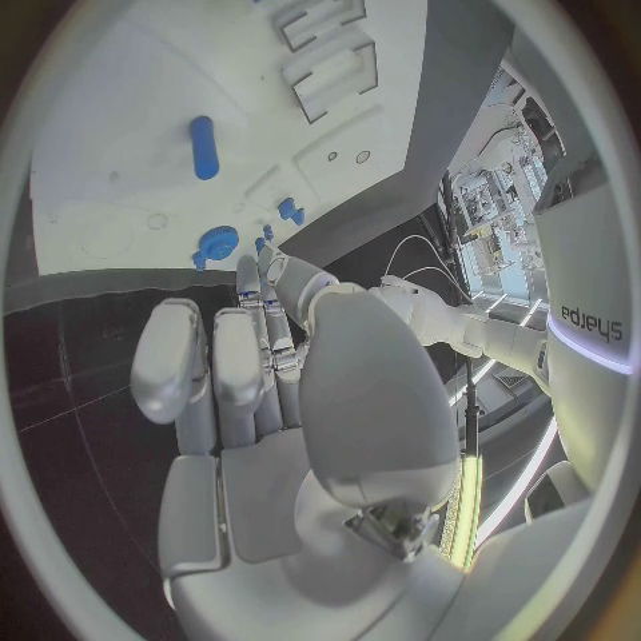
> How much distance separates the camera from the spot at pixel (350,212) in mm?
387
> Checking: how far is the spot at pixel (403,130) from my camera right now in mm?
177
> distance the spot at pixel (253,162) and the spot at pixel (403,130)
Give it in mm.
204
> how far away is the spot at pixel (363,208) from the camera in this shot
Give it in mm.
391
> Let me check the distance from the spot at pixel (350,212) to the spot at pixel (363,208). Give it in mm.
37
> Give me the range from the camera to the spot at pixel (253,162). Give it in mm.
157
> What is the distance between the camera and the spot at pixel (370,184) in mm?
293
